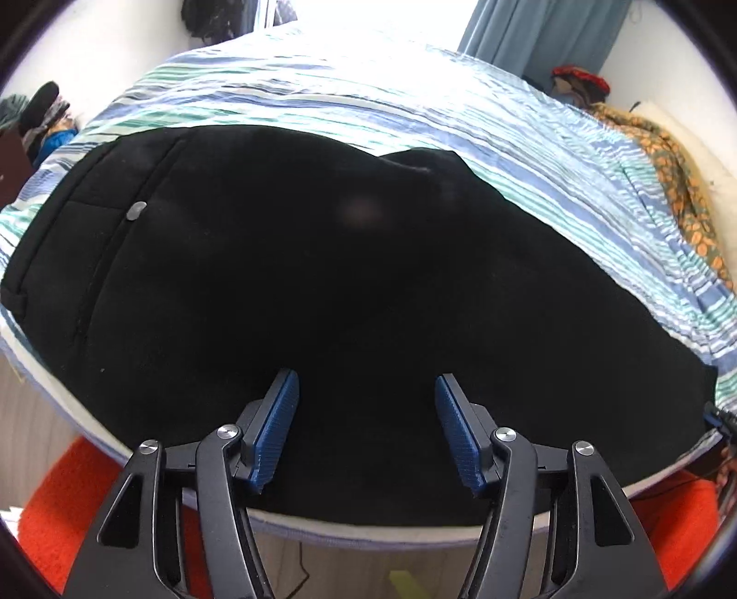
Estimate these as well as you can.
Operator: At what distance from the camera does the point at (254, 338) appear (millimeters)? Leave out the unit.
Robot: 110
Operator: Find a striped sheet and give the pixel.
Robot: (529, 152)
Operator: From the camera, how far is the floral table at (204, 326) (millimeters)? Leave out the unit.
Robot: can't see any floral table
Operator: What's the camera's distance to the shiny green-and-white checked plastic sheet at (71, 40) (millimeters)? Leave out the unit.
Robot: can't see any shiny green-and-white checked plastic sheet
